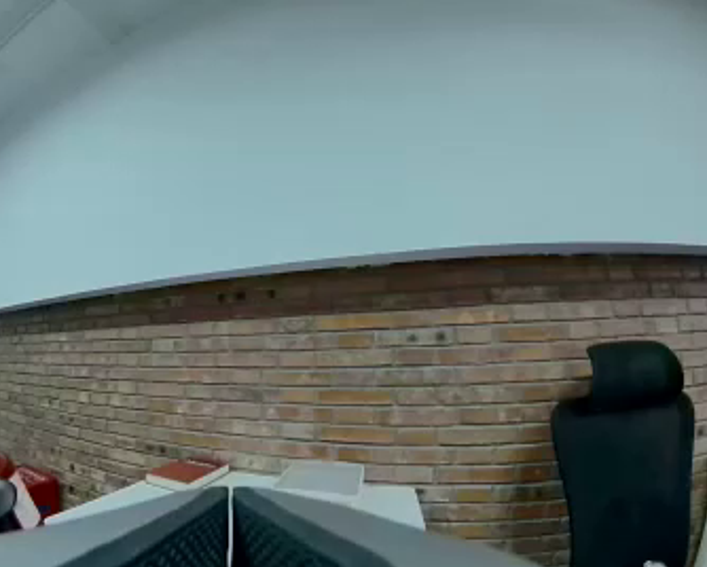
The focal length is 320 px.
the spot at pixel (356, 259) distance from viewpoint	93.3 centimeters
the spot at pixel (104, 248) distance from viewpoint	97.5 centimeters
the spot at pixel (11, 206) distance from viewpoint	110.8 centimeters
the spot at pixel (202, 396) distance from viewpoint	95.8 centimeters
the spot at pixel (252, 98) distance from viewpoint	105.1 centimeters
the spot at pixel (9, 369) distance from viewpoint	101.7 centimeters
